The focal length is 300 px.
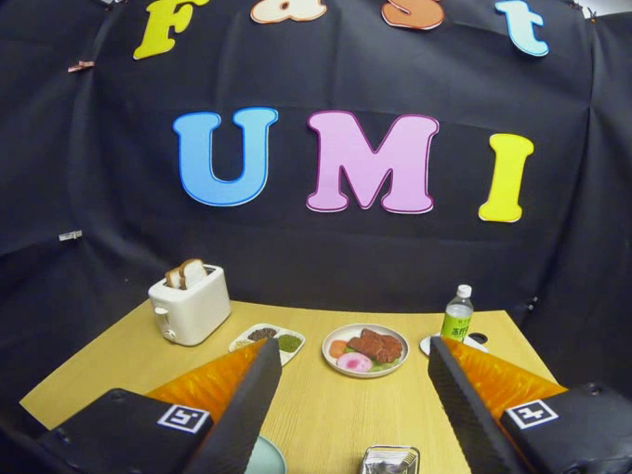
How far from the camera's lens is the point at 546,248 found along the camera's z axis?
0.790m

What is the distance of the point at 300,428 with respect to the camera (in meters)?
0.447

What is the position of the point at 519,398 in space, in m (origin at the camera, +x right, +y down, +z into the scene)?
(0.065, 0.064, 0.071)

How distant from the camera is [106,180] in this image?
3.061 feet

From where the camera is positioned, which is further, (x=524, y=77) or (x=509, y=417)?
(x=524, y=77)

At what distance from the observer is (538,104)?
63.9cm

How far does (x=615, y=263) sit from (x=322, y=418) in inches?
38.63

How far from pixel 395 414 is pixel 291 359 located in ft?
0.955

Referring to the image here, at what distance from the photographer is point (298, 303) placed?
0.969 meters

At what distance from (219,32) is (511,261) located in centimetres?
125.6

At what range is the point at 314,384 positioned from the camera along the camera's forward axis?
0.578 metres

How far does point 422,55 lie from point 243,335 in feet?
3.269

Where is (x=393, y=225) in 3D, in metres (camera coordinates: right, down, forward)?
(0.218, -0.037, 0.838)

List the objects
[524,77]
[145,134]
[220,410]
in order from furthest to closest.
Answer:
[145,134], [524,77], [220,410]

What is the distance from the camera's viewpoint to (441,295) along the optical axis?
2.928 feet

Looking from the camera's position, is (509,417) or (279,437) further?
(279,437)

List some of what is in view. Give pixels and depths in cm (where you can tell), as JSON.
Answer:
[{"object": "wire cutlery holder", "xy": [387, 469]}, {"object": "wooden table", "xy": [322, 417], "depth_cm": 47.7}, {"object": "white toaster", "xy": [190, 307], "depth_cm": 68.6}, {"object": "small two-part dish", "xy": [290, 344], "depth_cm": 71.3}, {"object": "green bottle", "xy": [459, 316], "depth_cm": 55.5}, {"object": "pale green plate", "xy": [265, 469]}]

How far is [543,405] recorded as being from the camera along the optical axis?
57mm
